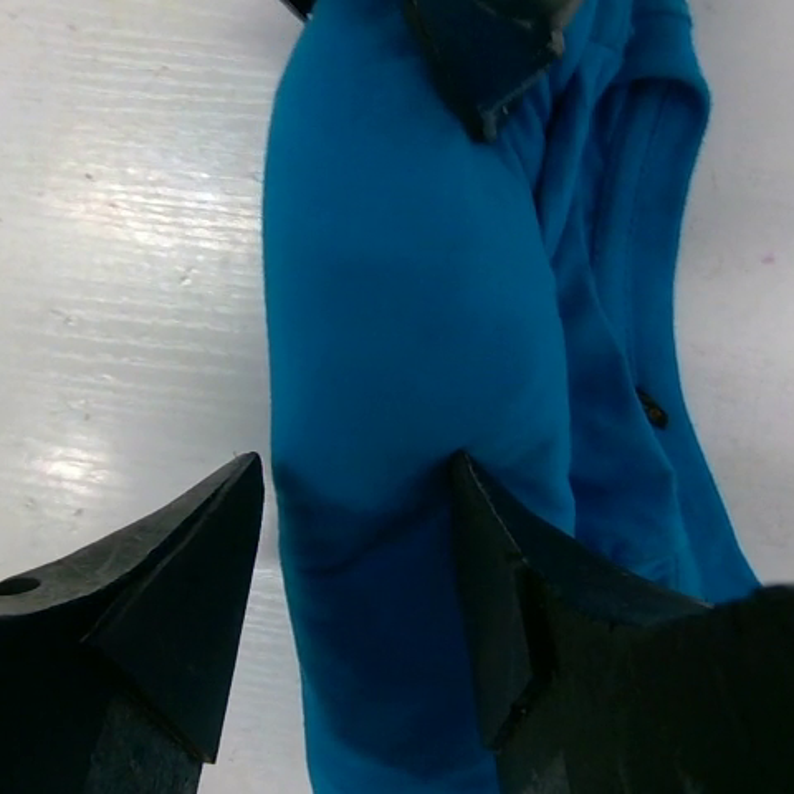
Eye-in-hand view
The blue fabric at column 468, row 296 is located 4.8 centimetres from the end effector's fingertips.
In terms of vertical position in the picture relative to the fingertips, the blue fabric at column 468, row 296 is further up.
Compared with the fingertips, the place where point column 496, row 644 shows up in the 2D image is lower.
